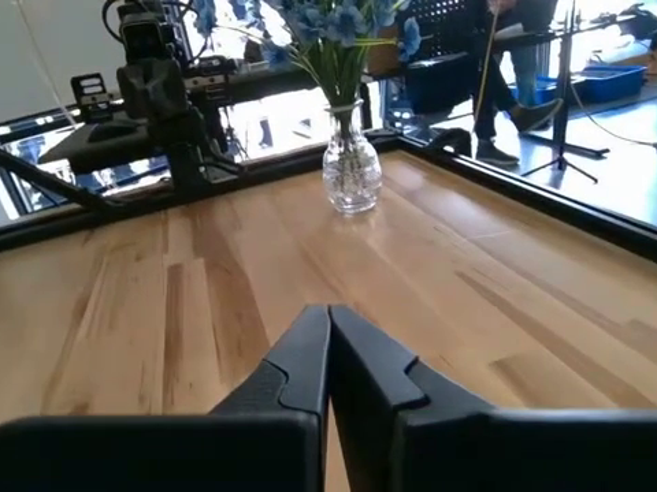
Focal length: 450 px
Prompt: What planar nudge makes the fingers point straight at the blue flower at (345, 22)?
Options: left by 3.9 cm and up by 10.7 cm | left by 3.9 cm and down by 10.7 cm | right by 3.9 cm and down by 10.7 cm | right by 3.9 cm and up by 10.7 cm
Response: right by 3.9 cm and up by 10.7 cm

Prompt: What is the projected distance from the fingertips to the blue flower at (345, 22) along the approach direction?
Options: 8.7 cm | 35.9 cm | 22.4 cm | 13.9 cm
Response: 35.9 cm

